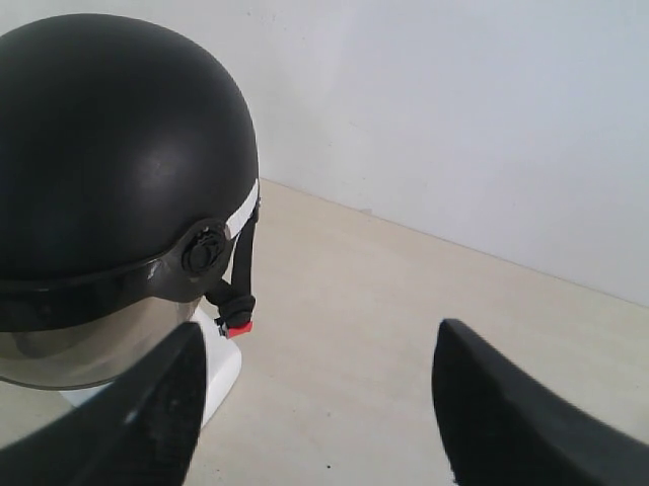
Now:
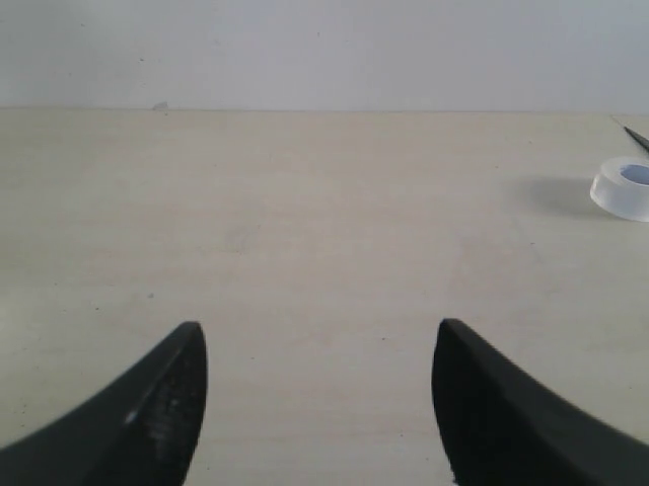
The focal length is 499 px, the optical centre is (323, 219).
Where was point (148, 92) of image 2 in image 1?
[361, 199]
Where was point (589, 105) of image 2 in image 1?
out of view
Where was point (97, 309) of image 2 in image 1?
[294, 411]
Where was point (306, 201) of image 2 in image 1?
hidden
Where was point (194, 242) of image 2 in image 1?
[364, 373]
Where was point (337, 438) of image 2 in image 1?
out of view
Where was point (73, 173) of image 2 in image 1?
[295, 267]
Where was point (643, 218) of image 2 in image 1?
out of view
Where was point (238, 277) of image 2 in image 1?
[388, 422]
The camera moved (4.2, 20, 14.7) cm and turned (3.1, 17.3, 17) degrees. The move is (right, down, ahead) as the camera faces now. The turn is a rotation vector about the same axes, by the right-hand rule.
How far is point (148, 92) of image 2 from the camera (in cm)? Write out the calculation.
Same point in image 1: (361, 199)
Lens distortion: small
Without the rotation = (361, 199) rotated by (-3.1, -17.3, -17) degrees = (207, 238)
Shift in y = 238 − 92 = 146 px
Pixels from centre = 238 − 219 = 19 px
Depth = (focal length × move down − pixels from centre × move ahead) ÷ shift = (499 × 20 − 19 × 14.7) ÷ 146 = (9980 − 279.3) ÷ 146 = 9700.7 ÷ 146 = 66.4 cm
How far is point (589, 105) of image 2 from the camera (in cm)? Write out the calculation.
Same point in image 1: out of view, so can't triangulate
Depth ≈ 64.1 cm
